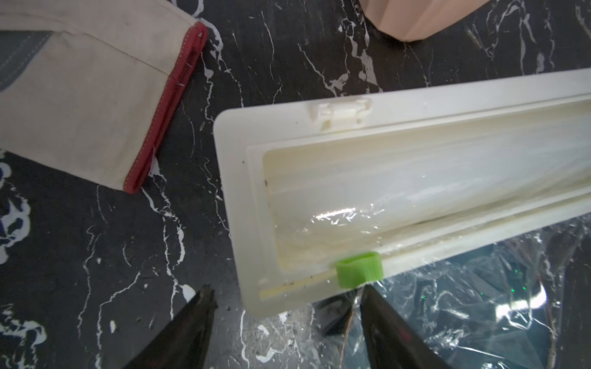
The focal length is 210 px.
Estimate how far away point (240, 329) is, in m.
0.167
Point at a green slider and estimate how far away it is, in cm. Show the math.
Location: (360, 269)
Edges: (337, 277), (381, 264)
Size in the image = sqrt((381 - 337)**2 + (277 - 264)**2) = 46 px
Physical size ~ 2.3 cm
Depth = focal length * physical size / size in the image = 210 * 2.3 / 46 = 10.5 cm
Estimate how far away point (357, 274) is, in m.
0.099
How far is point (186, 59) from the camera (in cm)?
14.9
